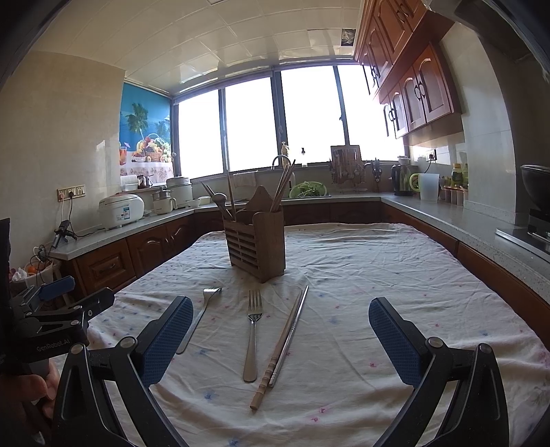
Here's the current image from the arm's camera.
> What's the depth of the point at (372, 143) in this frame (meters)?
1.85
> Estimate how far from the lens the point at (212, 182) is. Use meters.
2.14
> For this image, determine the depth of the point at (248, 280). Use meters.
0.42
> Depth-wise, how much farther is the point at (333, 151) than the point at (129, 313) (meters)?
1.41
